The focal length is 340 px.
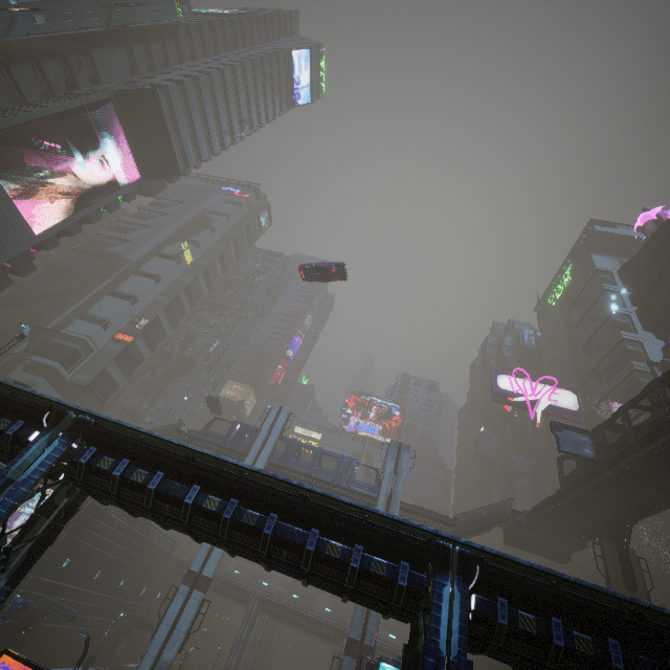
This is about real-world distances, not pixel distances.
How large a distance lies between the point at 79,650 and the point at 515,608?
156ft

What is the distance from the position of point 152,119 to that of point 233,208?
3942 centimetres

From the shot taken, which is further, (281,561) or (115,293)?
(115,293)

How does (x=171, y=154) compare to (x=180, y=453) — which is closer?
(x=180, y=453)

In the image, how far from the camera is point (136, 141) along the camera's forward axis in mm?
38531

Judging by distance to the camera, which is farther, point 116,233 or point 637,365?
point 116,233

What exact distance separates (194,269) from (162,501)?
62.0 meters

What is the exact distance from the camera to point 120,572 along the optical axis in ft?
125

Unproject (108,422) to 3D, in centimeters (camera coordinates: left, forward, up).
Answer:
(816, 1206, -315)

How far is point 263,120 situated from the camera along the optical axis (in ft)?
191

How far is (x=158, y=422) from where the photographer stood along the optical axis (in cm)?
6200

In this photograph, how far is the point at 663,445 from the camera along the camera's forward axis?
2008 cm

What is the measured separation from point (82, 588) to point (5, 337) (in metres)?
36.8

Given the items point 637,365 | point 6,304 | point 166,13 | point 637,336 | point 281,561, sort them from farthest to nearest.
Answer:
point 6,304
point 637,336
point 637,365
point 166,13
point 281,561

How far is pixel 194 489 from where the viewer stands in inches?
416

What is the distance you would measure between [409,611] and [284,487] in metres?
4.93

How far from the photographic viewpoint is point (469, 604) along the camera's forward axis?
9.32 metres

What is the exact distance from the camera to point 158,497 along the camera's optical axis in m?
10.7

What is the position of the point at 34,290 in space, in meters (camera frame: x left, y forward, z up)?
(49.89, 55.53, 7.38)

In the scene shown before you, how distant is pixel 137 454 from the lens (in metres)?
11.3

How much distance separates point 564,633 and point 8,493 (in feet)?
53.6

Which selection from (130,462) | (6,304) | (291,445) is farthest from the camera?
(6,304)

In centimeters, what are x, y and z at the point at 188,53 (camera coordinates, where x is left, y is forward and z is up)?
(2046, 4694, 3938)
